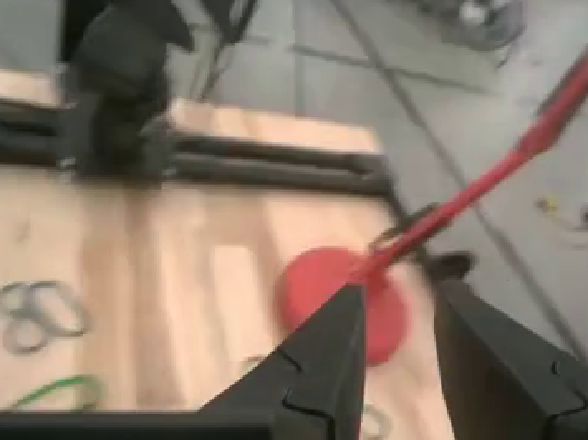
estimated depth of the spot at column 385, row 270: 55 cm
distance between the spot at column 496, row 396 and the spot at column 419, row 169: 272 cm
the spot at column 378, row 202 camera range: 77 cm
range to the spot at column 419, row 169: 271 cm
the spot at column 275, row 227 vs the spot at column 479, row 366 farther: The spot at column 275, row 227
